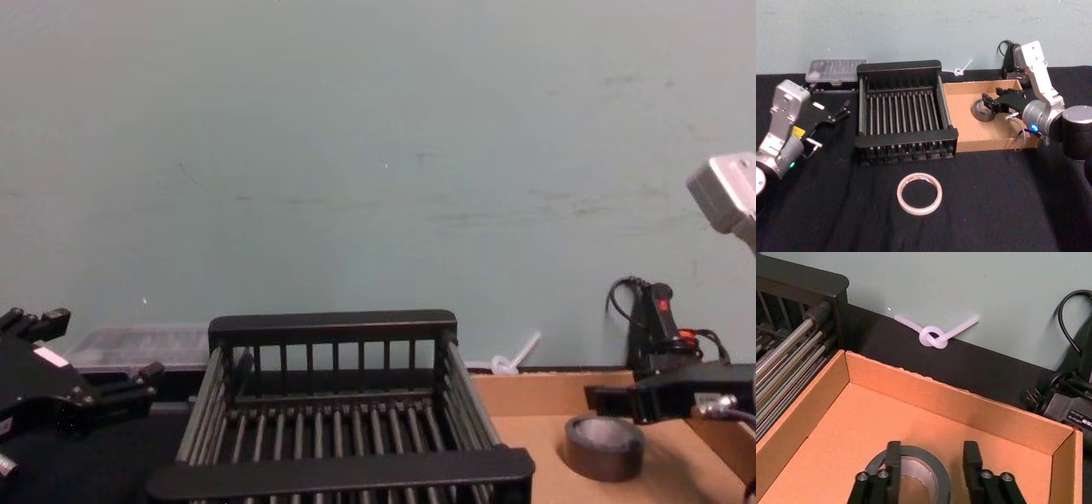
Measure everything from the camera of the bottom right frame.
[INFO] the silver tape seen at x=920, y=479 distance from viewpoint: 22.5 centimeters.
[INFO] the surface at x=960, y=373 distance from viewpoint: 30.4 centimeters.
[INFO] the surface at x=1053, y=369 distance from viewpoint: 31.1 centimeters.
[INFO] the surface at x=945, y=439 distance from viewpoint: 25.4 centimeters.
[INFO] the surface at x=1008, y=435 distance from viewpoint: 25.1 centimeters.
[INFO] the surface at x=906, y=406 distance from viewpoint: 27.4 centimeters.
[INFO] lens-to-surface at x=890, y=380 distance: 26.4 centimeters.
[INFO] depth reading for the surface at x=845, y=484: 22.4 centimeters.
